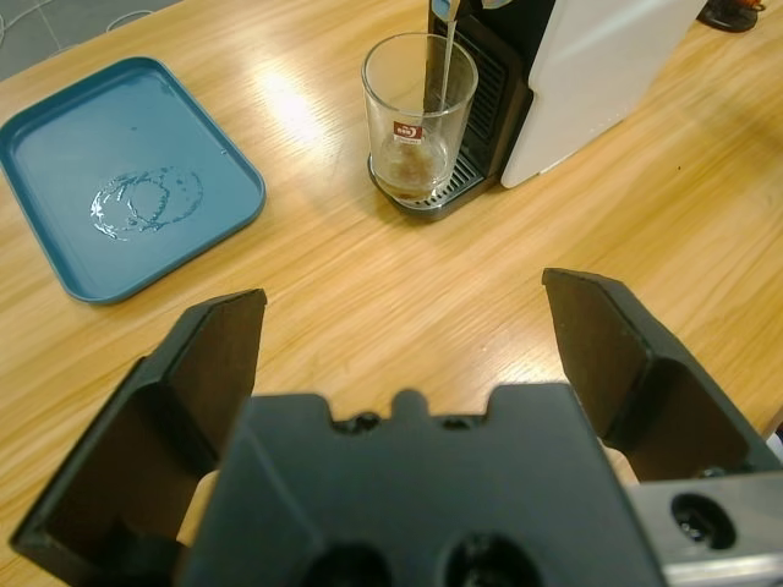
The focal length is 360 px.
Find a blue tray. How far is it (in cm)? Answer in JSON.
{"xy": [129, 182], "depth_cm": 31.1}
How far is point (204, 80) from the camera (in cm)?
35.9
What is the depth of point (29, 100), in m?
0.340
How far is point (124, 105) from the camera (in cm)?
33.9
